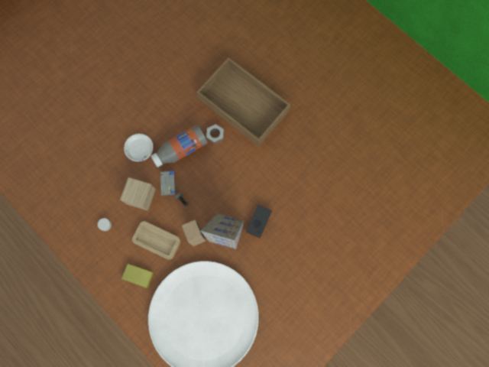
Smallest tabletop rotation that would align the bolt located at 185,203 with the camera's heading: 43°
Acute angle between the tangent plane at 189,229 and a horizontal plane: 0°
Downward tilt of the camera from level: 77°
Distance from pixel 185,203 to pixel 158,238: 0.10 metres
